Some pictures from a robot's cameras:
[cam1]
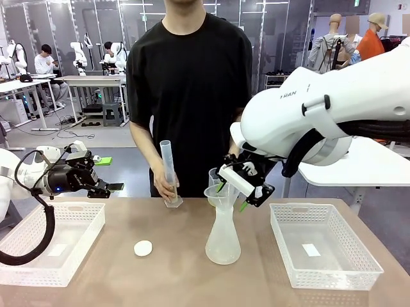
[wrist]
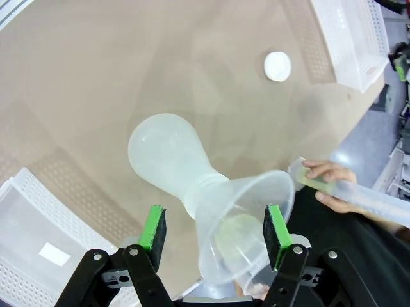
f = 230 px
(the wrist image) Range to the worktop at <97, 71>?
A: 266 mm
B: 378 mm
A
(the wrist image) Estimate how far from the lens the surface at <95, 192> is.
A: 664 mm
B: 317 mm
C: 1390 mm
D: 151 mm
B
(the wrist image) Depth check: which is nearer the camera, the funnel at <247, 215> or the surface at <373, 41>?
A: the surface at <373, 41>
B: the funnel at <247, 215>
B
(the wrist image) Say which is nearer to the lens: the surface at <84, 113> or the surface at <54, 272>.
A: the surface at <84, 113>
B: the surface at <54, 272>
A
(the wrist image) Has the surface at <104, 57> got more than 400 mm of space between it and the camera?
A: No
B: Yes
A
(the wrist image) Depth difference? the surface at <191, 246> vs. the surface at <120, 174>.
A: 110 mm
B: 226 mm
A
